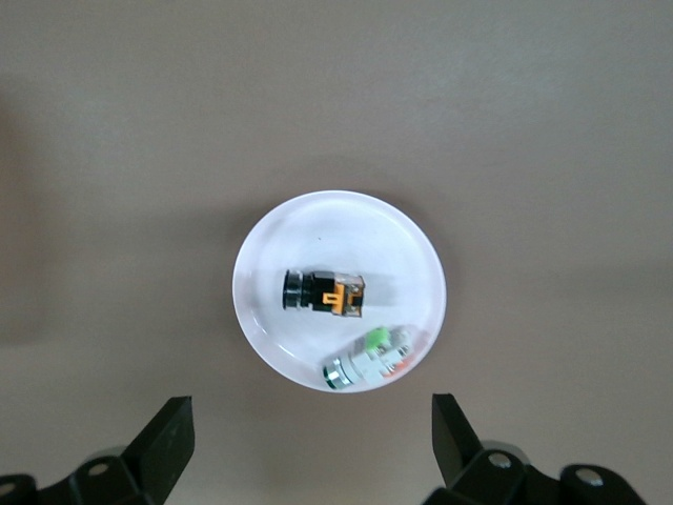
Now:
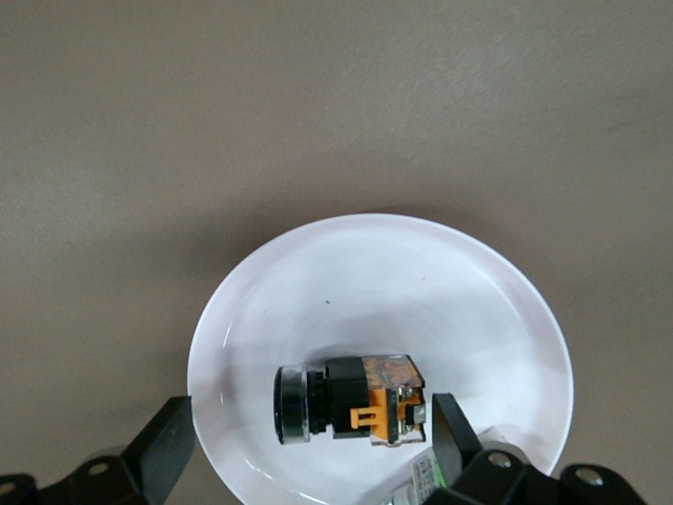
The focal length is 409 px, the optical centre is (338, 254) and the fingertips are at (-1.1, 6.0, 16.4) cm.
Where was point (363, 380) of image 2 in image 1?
[332, 279]
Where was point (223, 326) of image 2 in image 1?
[256, 246]
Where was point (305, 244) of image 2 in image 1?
[310, 204]
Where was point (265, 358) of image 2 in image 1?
[278, 267]
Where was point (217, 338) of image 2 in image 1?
[252, 252]
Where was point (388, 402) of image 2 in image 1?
[344, 292]
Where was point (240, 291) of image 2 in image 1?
[269, 227]
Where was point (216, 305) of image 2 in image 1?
[255, 233]
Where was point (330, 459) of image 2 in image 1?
[307, 333]
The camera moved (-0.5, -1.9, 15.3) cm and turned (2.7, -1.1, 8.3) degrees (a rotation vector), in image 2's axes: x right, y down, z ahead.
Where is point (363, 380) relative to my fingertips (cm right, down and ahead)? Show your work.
In image 1: (332, 279)
Lens distortion: small
Without the rotation = (332, 279) rotated by (-2.7, 1.1, -8.3) degrees = (345, 298)
Parallax in y = 298 - 380 = -82 px
Pixels from centre = 298 - 254 = 44 px
Depth = (focal length · move down - pixels from centre · move ahead) / parallax = (409 · (-1.9) - 44 · 15.3) / (-82) = (-777.1 - 673.2) / (-82) = -1450.3 / (-82) = 17.7 cm
Right of the camera = (x - centre x) · depth / focal length = (363 - 338) · 17.7 / 409 = 1.1 cm
Down from the camera = (y - centre y) · depth / focal length = (380 - 254) · 17.7 / 409 = 5.5 cm
From the fingertips = (right, down, depth) - fingertips = (1.1, 5.5, 17.7) - (-1.1, 6.0, 16.4) = (2.2, -0.5, 1.3) cm
Would the fingertips close on that exact spot? maybe
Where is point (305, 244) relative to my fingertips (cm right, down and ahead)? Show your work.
In image 1: (310, 204)
Lens distortion: small, but the point shifts too little to triangulate reliably
Estimated depth ≈ 19.5 cm
Right of the camera = (x - centre x) · depth / focal length = (305 - 338) · 19.5 / 409 = -1.6 cm
Down from the camera = (y - centre y) · depth / focal length = (244 - 254) · 19.5 / 409 = -0.5 cm
From the fingertips = (right, down, depth) - fingertips = (-1.6, -0.5, 19.5) - (-1.1, 6.0, 16.4) = (-0.5, -6.5, 3.1) cm
Would the fingertips close on that exact spot? no
